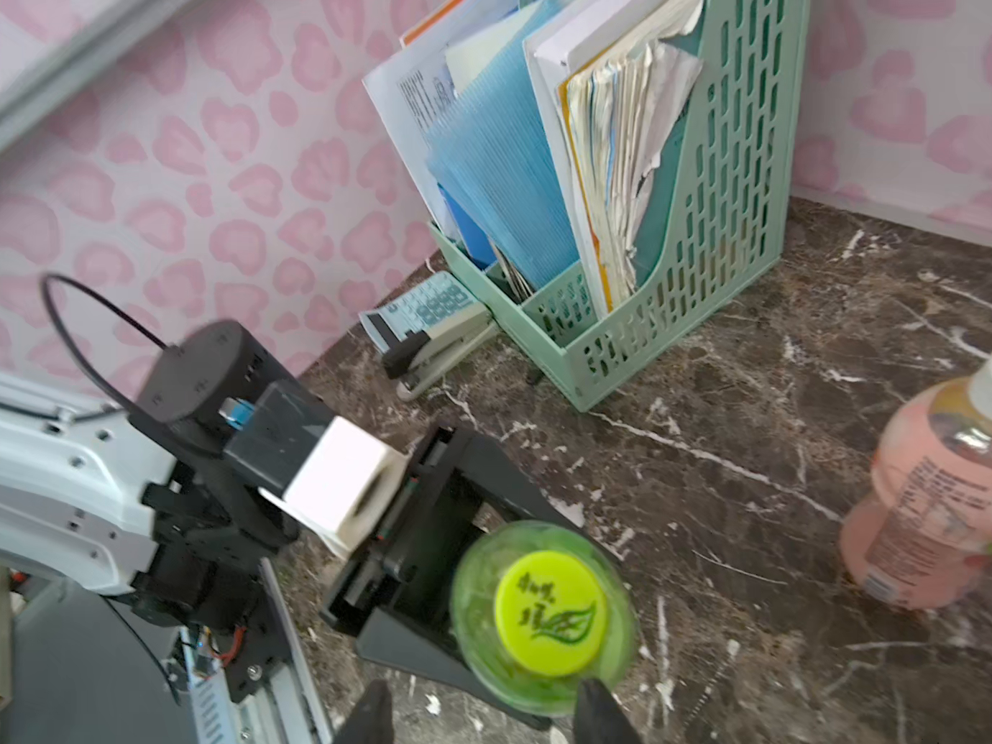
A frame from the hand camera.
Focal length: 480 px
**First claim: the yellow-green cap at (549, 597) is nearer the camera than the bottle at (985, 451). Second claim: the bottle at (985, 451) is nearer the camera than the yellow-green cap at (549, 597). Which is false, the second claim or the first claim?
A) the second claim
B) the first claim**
A

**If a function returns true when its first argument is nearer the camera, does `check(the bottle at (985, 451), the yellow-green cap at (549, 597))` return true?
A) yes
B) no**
B

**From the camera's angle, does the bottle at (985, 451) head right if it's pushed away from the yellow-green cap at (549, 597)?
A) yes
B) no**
A

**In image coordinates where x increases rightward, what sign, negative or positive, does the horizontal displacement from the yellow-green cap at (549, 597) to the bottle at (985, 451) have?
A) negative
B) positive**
B

